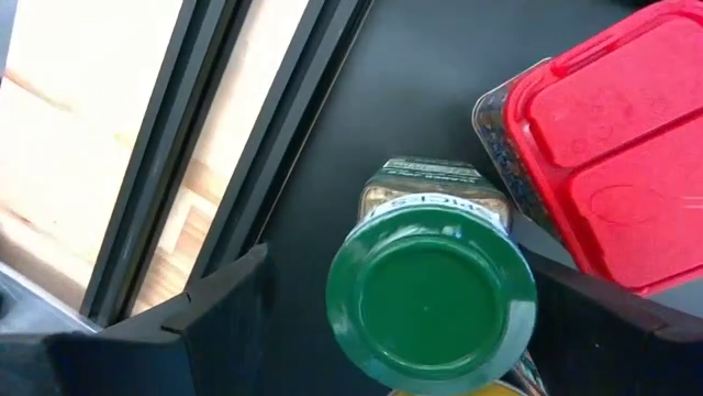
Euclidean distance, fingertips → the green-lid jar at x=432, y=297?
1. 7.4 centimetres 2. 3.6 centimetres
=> 2
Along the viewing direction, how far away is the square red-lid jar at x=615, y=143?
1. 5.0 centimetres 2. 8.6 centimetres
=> 2
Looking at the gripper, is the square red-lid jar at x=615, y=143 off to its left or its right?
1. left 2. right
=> 2
